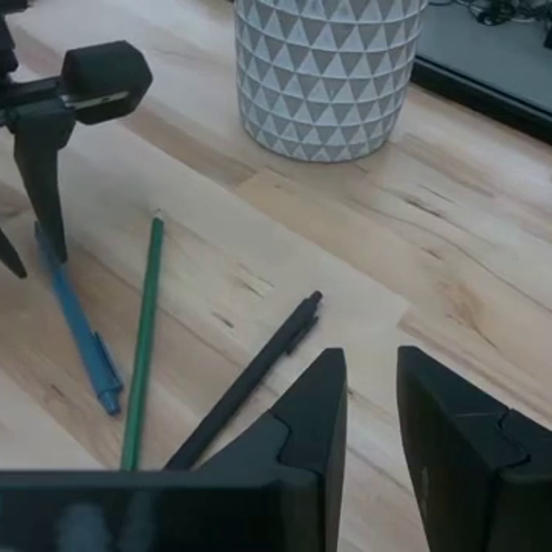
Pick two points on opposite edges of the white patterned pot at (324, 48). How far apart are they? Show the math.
Actual size ≈ 12.1 cm
Edge pixels: (238, 81), (407, 81)
Size in pixels = 407 - 238 = 169 px
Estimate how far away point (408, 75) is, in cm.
36.5
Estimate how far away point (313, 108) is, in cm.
34.0
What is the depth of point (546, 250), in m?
0.35
